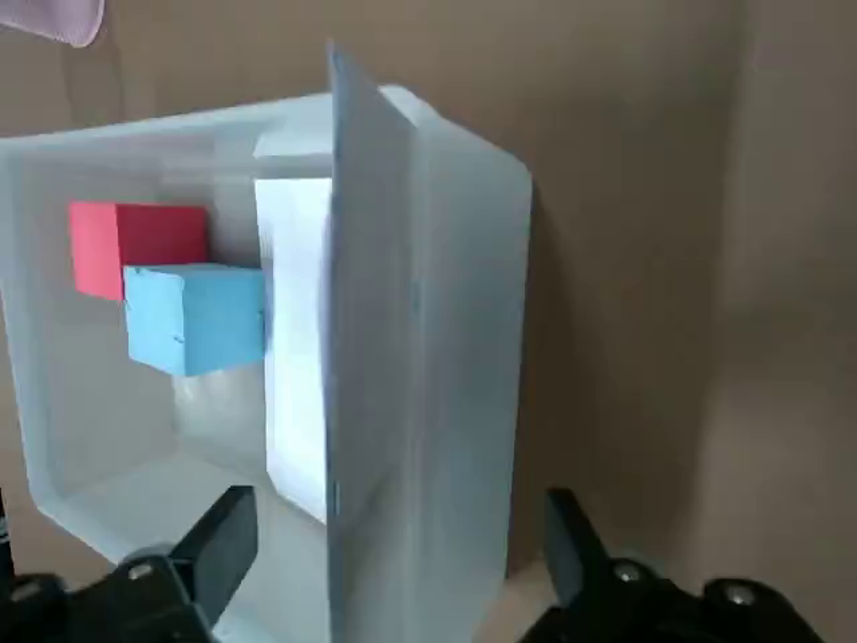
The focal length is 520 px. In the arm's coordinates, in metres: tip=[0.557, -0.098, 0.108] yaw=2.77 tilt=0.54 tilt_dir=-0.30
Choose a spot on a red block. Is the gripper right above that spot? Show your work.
Red block: pixel (114, 235)
Where the gripper would land: (403, 497)
Gap right in the picture ≈ -0.248 m
Gap up in the picture ≈ 0.081 m
Picture right, in the arm's axes = (cos(yaw), sin(yaw)) = (cos(2.77), sin(2.77)) = (-0.932, 0.363)
Picture up, in the arm's axes = (-sin(yaw), cos(yaw)) = (-0.363, -0.932)
Move = gap right × picture right + gap up × picture up = -0.248 × (-0.932, 0.363) + 0.081 × (-0.363, -0.932) = (0.202, -0.166) m
Goal = tip + move = (0.557, -0.098) + (0.202, -0.166) = (0.759, -0.264) m
Distance to move = √(0.202² + (-0.166)²) = 0.261 m
Lined up (within 0.02 m)? 0.261 ≥ 0.02, so no
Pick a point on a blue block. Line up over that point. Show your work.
Blue block: pixel (194, 318)
Where the gripper would land: (403, 497)
Gap right in the picture ≈ -0.183 m
Gap up in the picture ≈ 0.034 m
Picture right, in the arm's axes = (cos(yaw), sin(yaw)) = (cos(2.77), sin(2.77)) = (-0.932, 0.363)
Picture up, in the arm's axes = (-sin(yaw), cos(yaw)) = (-0.363, -0.932)
Move = gap right × picture right + gap up × picture up = -0.183 × (-0.932, 0.363) + 0.034 × (-0.363, -0.932) = (0.158, -0.098) m
Goal = tip + move = (0.557, -0.098) + (0.158, -0.098) = (0.715, -0.196) m
Distance to move = √(0.158² + (-0.098)²) = 0.186 m
Lined up before the move (within 0.02 m)? 0.186 ≥ 0.02, so no
